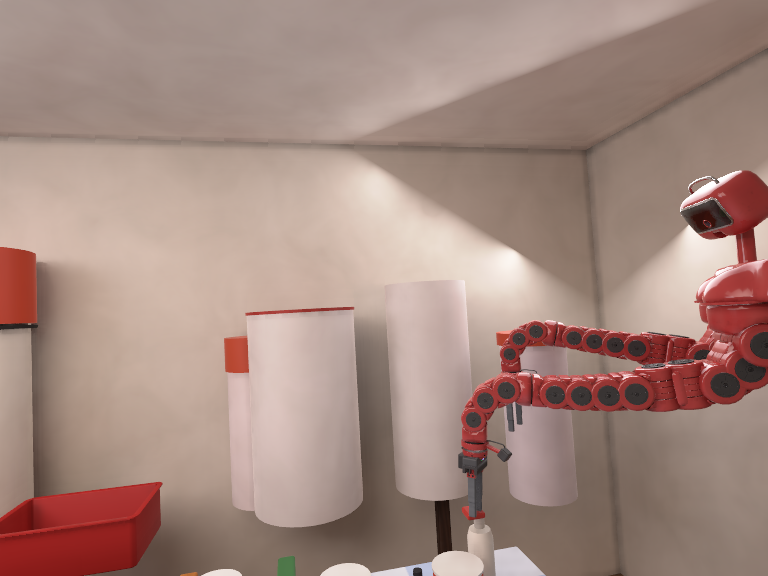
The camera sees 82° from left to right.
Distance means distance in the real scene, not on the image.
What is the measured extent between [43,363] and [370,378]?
1.43 metres

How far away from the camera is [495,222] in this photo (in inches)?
94.44

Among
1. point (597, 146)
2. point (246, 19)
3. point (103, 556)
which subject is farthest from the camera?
point (597, 146)

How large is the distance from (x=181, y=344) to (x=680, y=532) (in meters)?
2.44

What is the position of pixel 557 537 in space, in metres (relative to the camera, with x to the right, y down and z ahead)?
(0.920, 1.323, 2.360)

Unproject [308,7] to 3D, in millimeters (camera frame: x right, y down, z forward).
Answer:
(-210, -779, 1236)

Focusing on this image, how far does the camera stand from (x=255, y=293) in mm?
2116

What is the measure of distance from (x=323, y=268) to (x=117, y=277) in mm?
920

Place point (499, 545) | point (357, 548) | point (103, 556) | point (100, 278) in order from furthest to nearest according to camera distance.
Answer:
point (499, 545)
point (357, 548)
point (100, 278)
point (103, 556)

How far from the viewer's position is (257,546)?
204.8 centimetres

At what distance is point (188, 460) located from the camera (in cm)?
201.0

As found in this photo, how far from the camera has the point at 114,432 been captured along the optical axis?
6.415ft

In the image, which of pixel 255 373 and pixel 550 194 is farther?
pixel 550 194

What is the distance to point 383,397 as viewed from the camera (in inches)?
87.12

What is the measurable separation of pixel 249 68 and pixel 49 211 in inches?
46.29

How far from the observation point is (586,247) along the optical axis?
2506 mm

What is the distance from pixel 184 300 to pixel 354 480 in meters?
1.11

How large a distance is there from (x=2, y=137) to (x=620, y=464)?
3.37 m

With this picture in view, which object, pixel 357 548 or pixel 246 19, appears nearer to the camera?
pixel 246 19

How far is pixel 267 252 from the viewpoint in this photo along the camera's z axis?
7.020 ft

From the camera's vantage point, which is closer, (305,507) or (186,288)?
(305,507)

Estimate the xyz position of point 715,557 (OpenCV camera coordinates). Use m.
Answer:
(1.390, 1.130, 1.866)

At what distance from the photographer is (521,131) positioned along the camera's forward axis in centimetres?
221.8
